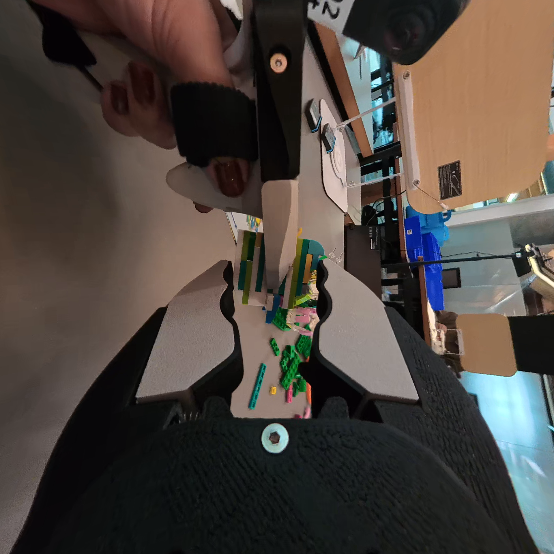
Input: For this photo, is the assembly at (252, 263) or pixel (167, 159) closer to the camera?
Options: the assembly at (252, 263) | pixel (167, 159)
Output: the assembly at (252, 263)
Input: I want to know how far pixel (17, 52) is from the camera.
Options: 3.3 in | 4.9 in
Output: 4.9 in
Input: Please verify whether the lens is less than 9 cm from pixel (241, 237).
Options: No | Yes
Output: No
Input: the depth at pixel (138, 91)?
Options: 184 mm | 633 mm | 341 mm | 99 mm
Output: 99 mm
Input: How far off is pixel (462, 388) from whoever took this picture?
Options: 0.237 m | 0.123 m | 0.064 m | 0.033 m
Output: 0.064 m
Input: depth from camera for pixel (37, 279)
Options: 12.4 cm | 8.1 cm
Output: 12.4 cm
